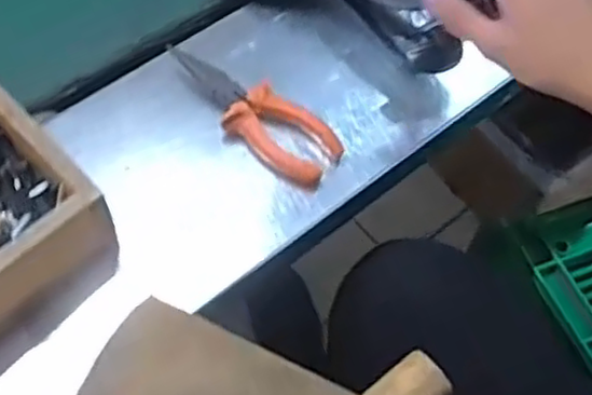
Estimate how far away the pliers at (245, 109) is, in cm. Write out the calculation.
Opposite edges: (168, 51), (327, 168)
Real size across the line of sight ~ 14.8 cm
Apparent size = sqrt((327 - 168)**2 + (168 - 51)**2) = 197 px
Focal length ~ 740 px
Distance = focal length * real size / apparent size = 740 * 14.8 / 197 = 55.6 cm
